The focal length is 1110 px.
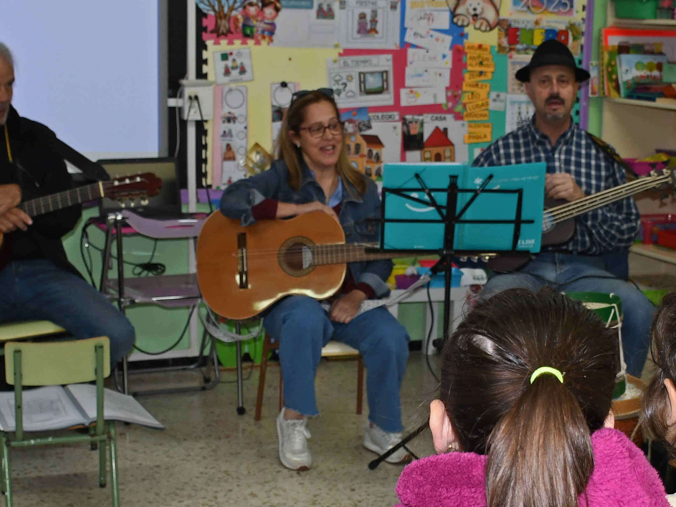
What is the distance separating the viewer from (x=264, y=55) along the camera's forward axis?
4.39 metres

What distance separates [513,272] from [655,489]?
2655mm

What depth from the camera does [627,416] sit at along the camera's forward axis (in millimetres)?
2839

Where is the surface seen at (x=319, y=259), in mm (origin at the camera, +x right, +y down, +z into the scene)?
(-61, 19, 3650)

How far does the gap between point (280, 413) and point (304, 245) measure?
60 cm

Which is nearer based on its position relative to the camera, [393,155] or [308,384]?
[308,384]

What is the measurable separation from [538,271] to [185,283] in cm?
127

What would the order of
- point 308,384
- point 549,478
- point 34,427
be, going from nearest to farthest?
point 549,478 < point 34,427 < point 308,384

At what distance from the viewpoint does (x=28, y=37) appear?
160 inches

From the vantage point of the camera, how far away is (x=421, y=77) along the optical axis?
4.69 meters

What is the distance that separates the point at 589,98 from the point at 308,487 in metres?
2.50

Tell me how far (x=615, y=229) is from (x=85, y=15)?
2.09 meters

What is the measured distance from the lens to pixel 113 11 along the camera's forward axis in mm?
4159

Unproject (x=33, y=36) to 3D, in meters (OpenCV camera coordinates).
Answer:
(-1.14, -0.81, 4.06)

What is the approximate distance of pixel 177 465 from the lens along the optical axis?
356 centimetres

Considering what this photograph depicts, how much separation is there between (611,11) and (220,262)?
2366mm

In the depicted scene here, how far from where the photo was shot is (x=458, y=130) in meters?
4.80

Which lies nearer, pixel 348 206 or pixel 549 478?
pixel 549 478

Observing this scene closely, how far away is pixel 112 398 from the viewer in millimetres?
3250

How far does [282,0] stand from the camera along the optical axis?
172 inches

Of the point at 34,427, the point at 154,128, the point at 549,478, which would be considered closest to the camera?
the point at 549,478

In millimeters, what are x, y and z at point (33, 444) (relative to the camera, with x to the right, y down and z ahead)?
(-824, 516, 2980)

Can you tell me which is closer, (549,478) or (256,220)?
(549,478)
